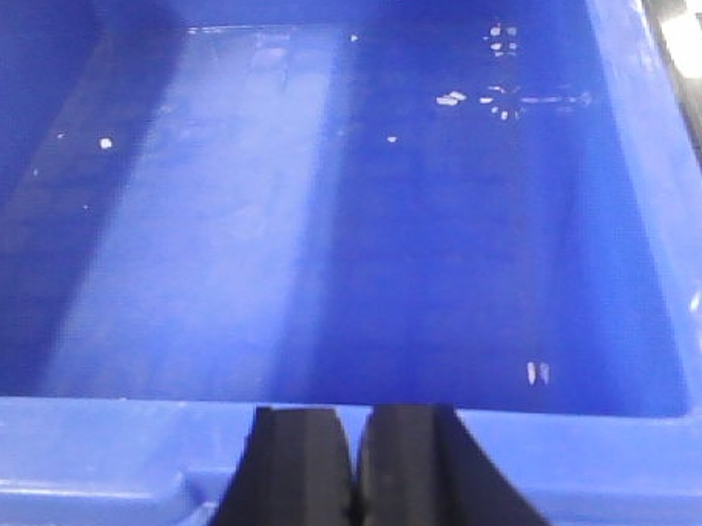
Prompt: Which is the closer of the two, the point at (229, 165) or the point at (6, 377)? Answer in a sentence.
Response: The point at (6, 377) is closer to the camera.

Prompt: If I'm looking through this camera, how far away is the point at (483, 85)? Tell me briefly.
Response: 51.8 centimeters from the camera.

Prompt: Taking depth into account, what's the distance between the point at (451, 8) and the point at (483, 85)? Tell me briefly.
Response: Looks like 8.6 centimeters.

Prompt: Need depth of the point at (480, 238) from the camera. Answer in a sentence.
Response: It's roughly 42.2 centimeters from the lens.

Prompt: How far does the point at (266, 386) lie from the point of view of this shot? Answer in a sentence.
Response: The depth is 36.9 centimeters.

Prompt: For the log: distance between the point at (266, 386) and the point at (229, 165)? Answer in a sentence.
Response: I get 17.0 centimeters.

Prompt: Between the point at (6, 377) and the point at (483, 111), what's the distance? Tell me briefly.
Response: About 32.2 centimeters, straight-line.

